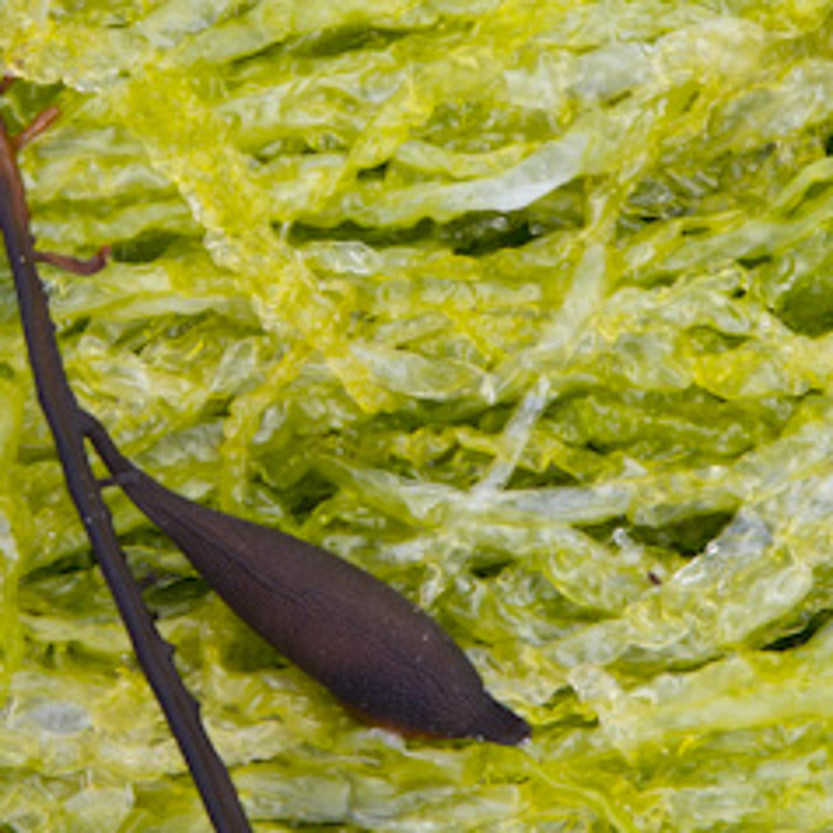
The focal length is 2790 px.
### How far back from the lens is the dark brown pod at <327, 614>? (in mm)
228 mm, roughly.

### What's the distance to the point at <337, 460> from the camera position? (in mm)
About 243 mm from the camera.

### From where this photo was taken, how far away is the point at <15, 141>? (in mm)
The camera is 232 mm from the point at <15, 141>.

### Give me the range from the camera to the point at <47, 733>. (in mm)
I'd estimate 235 mm.

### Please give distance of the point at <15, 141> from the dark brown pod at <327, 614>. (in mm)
That's roughly 47 mm.

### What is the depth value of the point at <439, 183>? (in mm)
238 mm from the camera.

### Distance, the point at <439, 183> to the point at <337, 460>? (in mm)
26 mm

